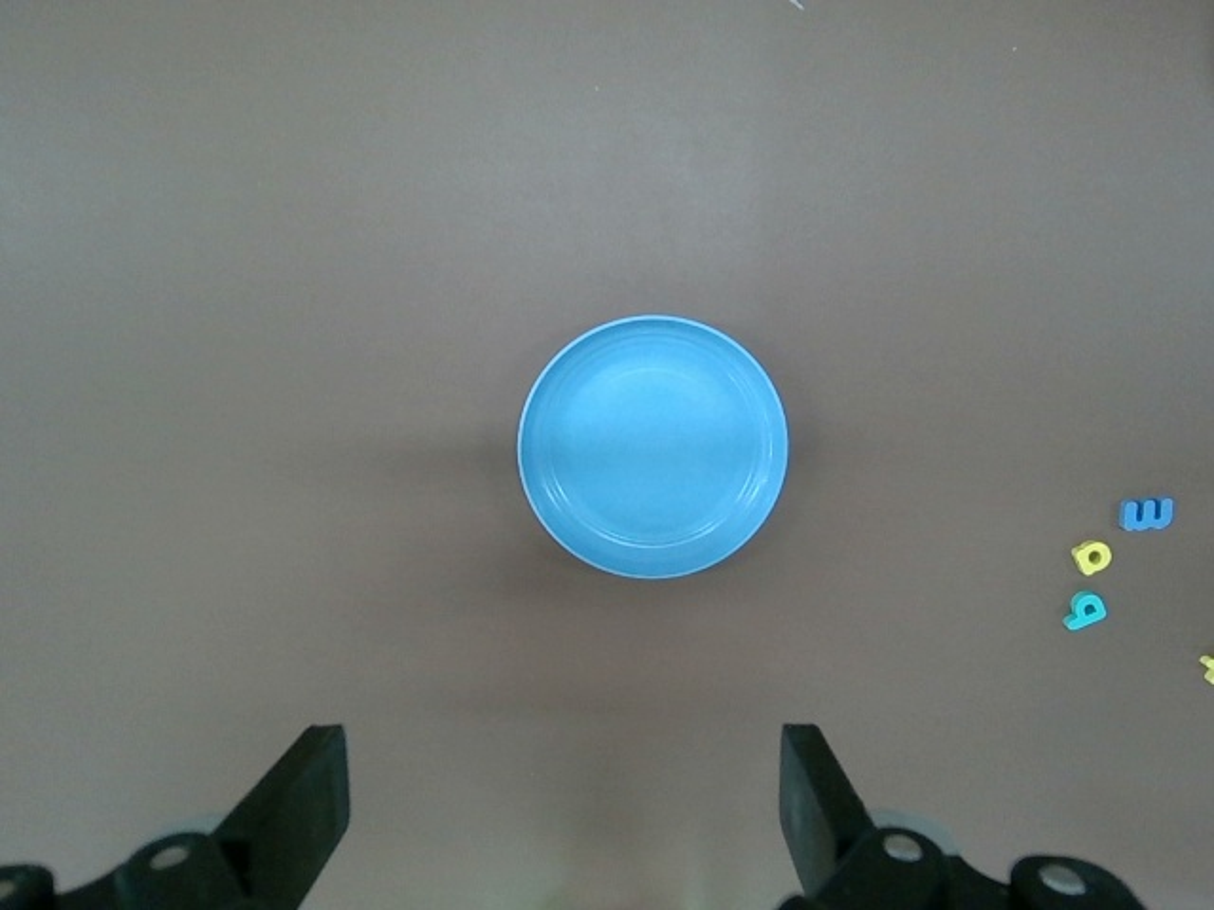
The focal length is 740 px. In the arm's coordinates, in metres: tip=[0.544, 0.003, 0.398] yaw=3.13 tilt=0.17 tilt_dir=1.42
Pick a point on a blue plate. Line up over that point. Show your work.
Blue plate: at (651, 427)
Going straight down, the gripper lands at: (610, 410)
Gap right in the picture ≈ 0.030 m
Gap up in the picture ≈ -0.014 m
Picture right, in the arm's axes = (cos(yaw), sin(yaw)) = (cos(3.13), sin(3.13)) = (-1.000, 0.012)
Picture up, in the arm's axes = (-sin(yaw), cos(yaw)) = (-0.012, -1.000)
Move = gap right · picture right + gap up · picture up = 0.030 · (-1.000, 0.012) + (-0.014) · (-0.012, -1.000) = (-0.030, 0.014) m
New position = tip + move = (0.544, 0.003) + (-0.030, 0.014) = (0.514, 0.017) m
Length of the move = √((-0.030)² + 0.014²) = 0.033 m
Lined up before the move (within 0.02 m)? 0.033 ≥ 0.02, so no
